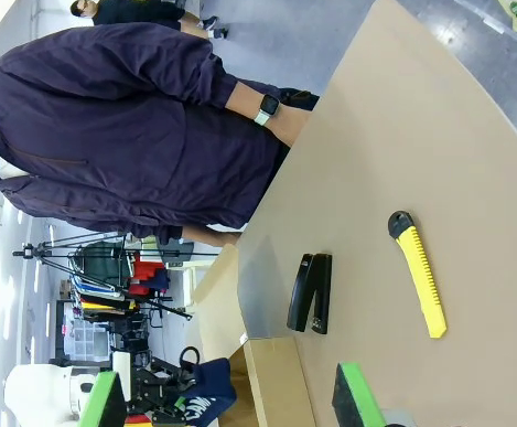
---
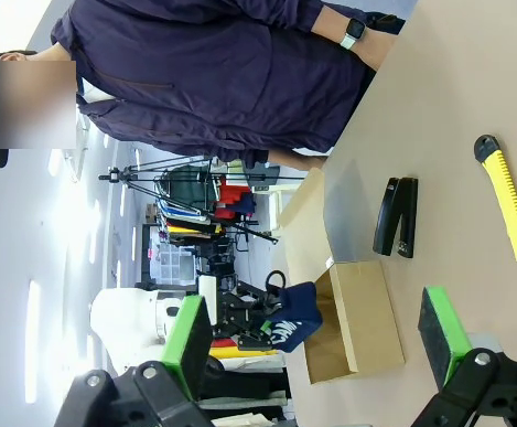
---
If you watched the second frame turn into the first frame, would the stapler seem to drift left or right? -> left
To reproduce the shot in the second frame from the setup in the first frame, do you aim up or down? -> down
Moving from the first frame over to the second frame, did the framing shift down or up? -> down
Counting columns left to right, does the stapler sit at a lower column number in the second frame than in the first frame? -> no
